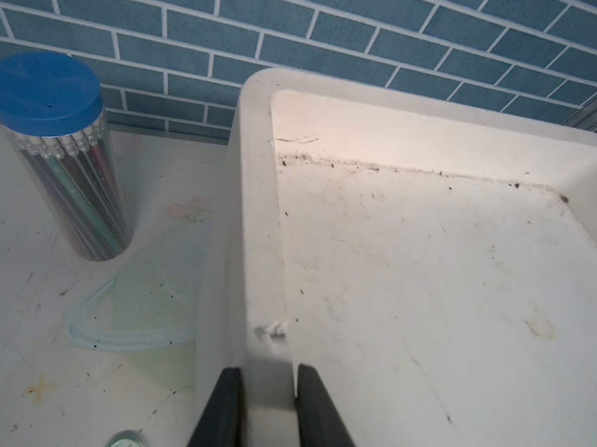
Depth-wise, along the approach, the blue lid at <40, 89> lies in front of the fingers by 14.6 cm.
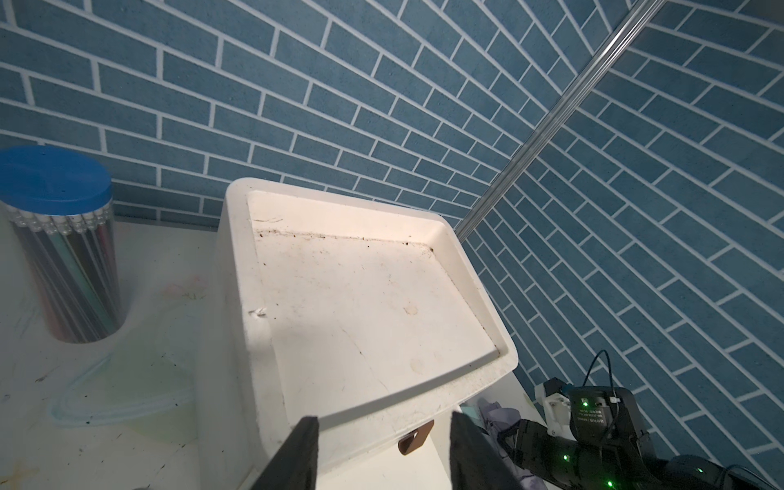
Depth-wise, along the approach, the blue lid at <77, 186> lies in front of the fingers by 16.9 cm.
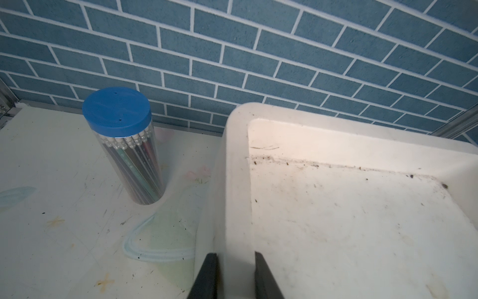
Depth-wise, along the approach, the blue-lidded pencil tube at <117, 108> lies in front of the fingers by 13.5 cm.
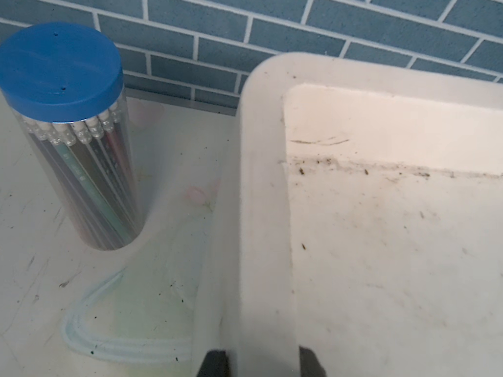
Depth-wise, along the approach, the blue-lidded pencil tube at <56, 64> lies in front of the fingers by 13.6 cm.
